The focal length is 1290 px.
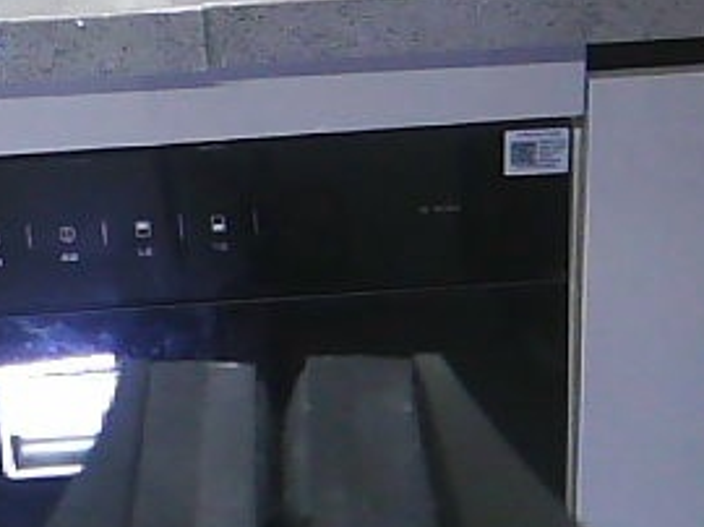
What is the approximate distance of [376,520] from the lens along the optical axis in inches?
3.67

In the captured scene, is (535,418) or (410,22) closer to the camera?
(410,22)

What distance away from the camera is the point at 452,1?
743 millimetres

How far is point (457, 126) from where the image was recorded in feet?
2.61

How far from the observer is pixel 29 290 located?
82.3 centimetres

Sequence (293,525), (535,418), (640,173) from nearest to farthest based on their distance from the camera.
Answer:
(293,525) < (640,173) < (535,418)

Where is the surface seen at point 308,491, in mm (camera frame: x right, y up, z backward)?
(-3, -16, -95)

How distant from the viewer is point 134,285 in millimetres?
828

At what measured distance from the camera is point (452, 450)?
9.9 centimetres

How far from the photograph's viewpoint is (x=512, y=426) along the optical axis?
89.0 cm

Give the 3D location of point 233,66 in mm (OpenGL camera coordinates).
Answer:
(-70, 116, -754)

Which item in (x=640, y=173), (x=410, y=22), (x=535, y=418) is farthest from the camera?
(x=535, y=418)

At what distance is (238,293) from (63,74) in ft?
0.61

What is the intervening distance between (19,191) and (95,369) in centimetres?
13.3

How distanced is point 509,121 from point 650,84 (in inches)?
3.40

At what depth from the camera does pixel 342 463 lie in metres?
0.10

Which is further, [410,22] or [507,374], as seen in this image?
[507,374]

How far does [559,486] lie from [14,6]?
485 millimetres

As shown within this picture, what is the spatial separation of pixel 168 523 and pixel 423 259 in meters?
0.75

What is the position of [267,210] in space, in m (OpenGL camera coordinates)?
(-0.054, 0.033, -0.812)

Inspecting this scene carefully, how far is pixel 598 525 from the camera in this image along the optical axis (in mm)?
928

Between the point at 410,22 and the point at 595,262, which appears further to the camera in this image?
the point at 595,262

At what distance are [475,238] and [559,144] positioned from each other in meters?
0.08
